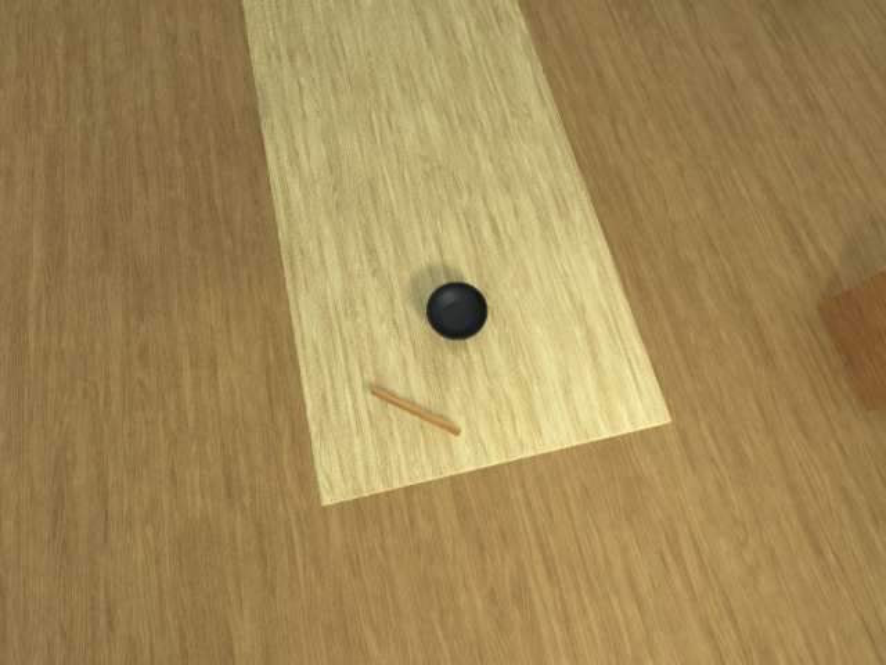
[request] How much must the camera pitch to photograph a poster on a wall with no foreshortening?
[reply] Roughly 71°
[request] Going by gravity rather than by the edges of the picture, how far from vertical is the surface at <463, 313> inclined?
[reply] Roughly 89°
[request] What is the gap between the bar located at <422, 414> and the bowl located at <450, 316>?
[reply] Roughly 13 cm
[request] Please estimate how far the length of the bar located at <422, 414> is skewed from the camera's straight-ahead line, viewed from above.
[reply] Roughly 67°
